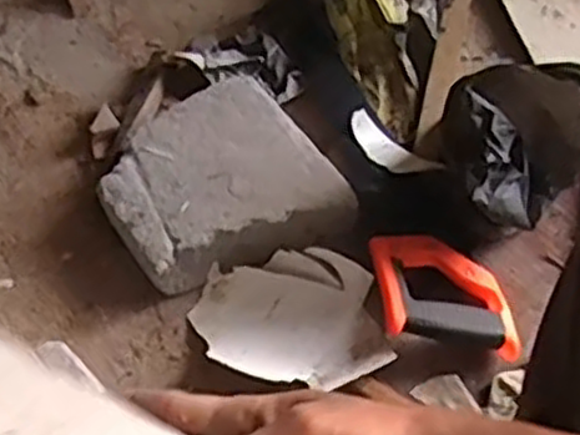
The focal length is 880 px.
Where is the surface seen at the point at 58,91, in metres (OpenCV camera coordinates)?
(-0.250, -0.136, 0.955)

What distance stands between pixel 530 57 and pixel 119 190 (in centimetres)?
48.5

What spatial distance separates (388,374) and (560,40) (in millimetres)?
456

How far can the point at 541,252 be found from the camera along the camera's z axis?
33.83 inches

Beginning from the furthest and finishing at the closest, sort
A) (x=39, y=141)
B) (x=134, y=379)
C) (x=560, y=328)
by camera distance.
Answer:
(x=39, y=141)
(x=134, y=379)
(x=560, y=328)

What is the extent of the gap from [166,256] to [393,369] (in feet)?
0.76

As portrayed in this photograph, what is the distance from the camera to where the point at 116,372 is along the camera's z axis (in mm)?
806

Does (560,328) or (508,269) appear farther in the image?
(508,269)

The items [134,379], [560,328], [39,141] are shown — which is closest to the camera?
[560,328]

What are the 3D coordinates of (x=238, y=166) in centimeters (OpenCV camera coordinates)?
(-4.9, -4.9, 84.8)

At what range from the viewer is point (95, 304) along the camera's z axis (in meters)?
0.85

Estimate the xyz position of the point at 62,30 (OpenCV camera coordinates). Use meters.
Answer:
(-0.254, -0.210, 0.993)

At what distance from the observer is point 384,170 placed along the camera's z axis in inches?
34.89

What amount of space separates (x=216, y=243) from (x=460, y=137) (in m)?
0.24

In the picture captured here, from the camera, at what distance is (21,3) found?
1.00 meters

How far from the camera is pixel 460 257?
0.83 m

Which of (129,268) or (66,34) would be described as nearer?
(129,268)

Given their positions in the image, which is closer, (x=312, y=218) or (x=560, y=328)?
(x=560, y=328)

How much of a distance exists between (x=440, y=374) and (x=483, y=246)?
143mm

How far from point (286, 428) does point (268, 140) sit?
1.580 feet

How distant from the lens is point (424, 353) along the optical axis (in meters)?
0.79

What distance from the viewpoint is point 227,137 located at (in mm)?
860

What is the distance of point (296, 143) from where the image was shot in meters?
0.86
